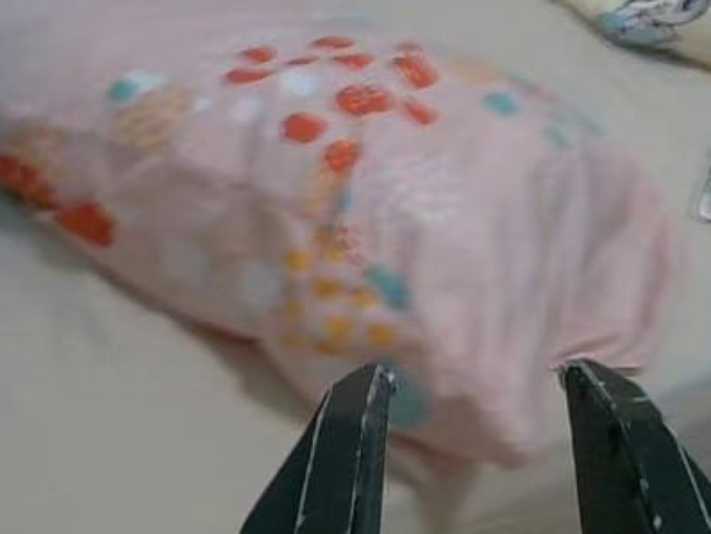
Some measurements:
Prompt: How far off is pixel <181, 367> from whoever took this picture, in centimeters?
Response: 53 centimeters

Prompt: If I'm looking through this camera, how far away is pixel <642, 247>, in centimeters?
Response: 61 centimeters

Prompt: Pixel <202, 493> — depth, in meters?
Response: 0.46 meters

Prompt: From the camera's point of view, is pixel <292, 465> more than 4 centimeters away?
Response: Yes

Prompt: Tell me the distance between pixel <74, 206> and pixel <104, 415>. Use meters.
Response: 0.16 meters

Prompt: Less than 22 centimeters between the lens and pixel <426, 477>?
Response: No

